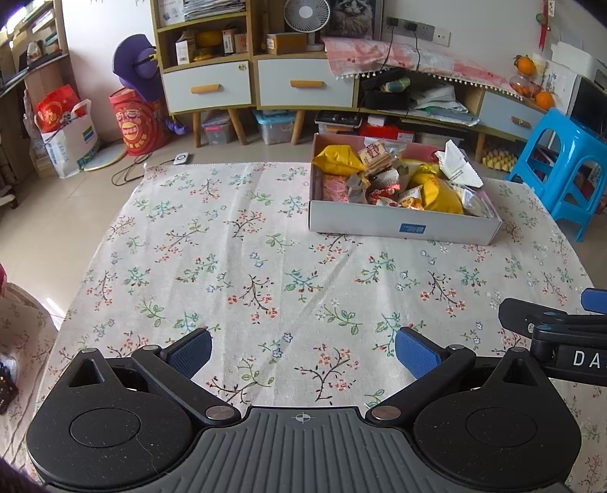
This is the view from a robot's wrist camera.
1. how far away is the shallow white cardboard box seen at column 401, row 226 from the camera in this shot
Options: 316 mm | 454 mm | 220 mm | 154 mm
316 mm
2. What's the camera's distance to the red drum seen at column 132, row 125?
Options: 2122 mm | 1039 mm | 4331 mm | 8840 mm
1039 mm
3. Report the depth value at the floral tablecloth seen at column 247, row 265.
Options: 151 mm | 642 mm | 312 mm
312 mm
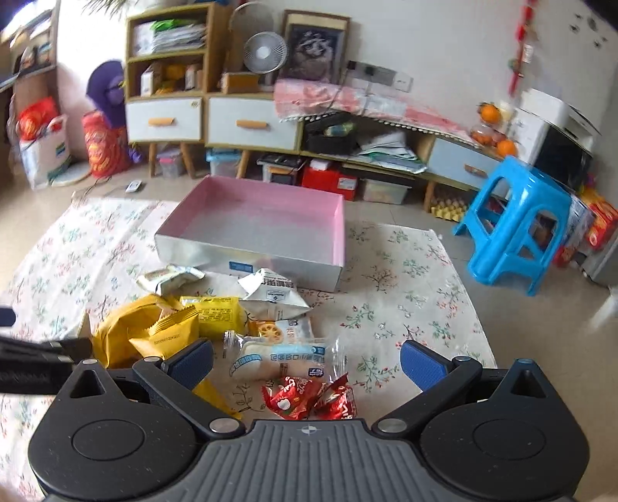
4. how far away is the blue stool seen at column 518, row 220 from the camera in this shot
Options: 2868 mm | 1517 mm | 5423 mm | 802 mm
802 mm
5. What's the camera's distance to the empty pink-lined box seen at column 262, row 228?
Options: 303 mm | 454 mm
454 mm
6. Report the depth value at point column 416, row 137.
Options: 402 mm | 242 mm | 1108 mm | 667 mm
1108 mm
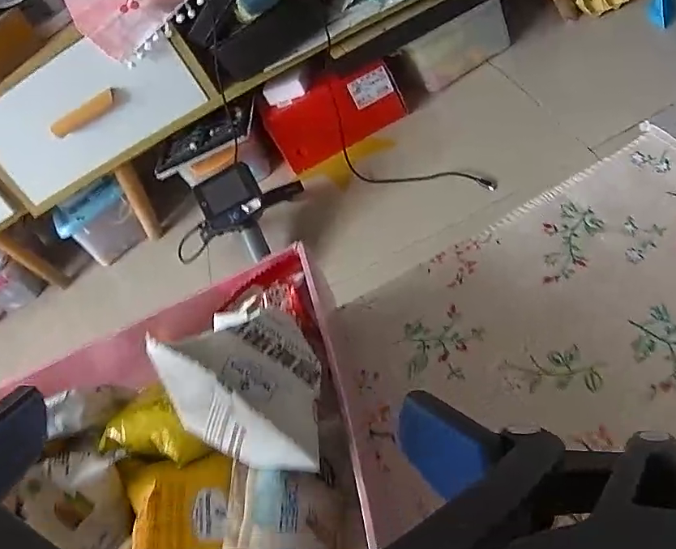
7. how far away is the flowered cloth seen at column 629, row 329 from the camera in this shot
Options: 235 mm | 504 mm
235 mm
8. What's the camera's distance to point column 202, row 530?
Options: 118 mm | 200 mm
200 mm
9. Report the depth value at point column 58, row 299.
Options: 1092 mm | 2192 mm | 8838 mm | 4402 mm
1092 mm
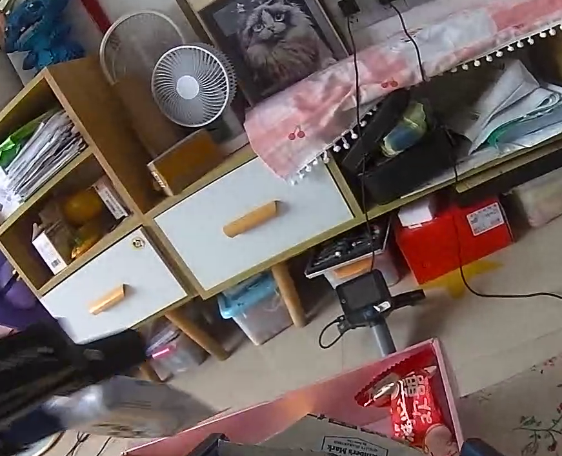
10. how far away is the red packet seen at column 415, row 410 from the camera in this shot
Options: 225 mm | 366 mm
225 mm
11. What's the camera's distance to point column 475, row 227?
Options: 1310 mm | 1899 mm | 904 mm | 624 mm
904 mm
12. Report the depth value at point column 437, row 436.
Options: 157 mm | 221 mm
221 mm
